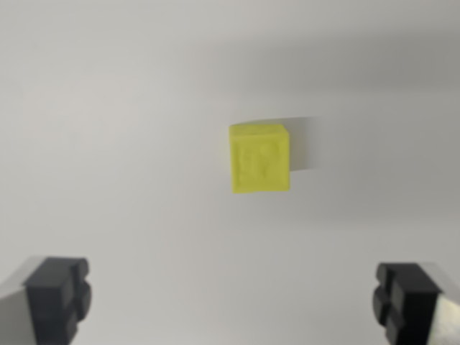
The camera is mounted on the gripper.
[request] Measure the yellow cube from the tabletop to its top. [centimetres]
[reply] Its top is 5.3 cm up.
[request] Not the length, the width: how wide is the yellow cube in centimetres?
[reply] roughly 5.2 cm
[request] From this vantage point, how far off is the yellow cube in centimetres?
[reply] I'd estimate 32.8 cm.
